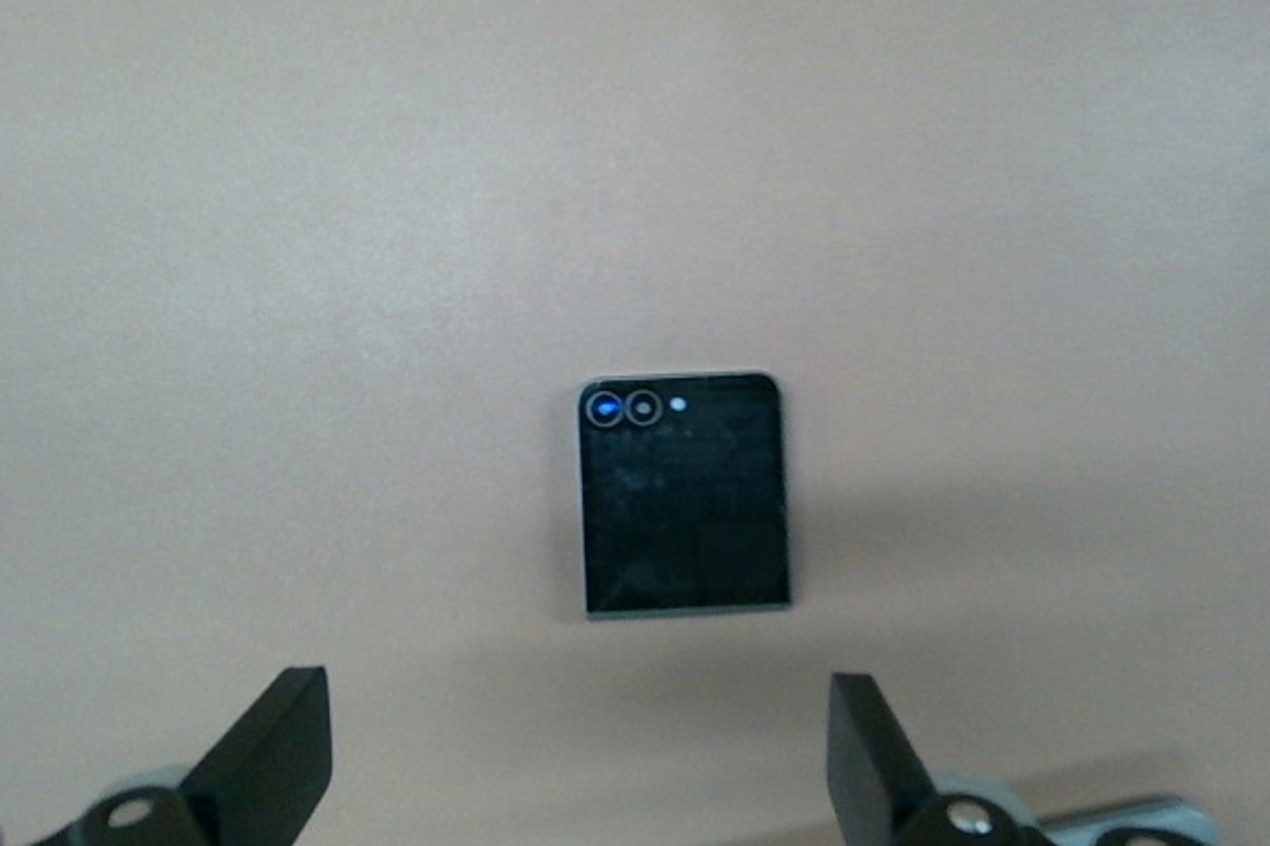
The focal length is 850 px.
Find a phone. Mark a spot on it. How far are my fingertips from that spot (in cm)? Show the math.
Where the fingertips would meet: at (586, 695), depth ≈ 16.4 cm
Phone: at (677, 449), depth ≈ 29.6 cm
Forward = object depth − fingertip depth = 29.6 − 16.4 = 13.2 cm
Right of the fingertips ≈ 2.3 cm
Down from the fingertips ≈ -3.8 cm
Total distance = √(forward² + right² + down²) = √(13.2² + 2.3² + (-3.8)²) = 13.9 cm
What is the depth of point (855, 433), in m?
0.308
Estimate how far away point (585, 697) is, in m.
0.309
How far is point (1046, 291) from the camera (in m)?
0.308
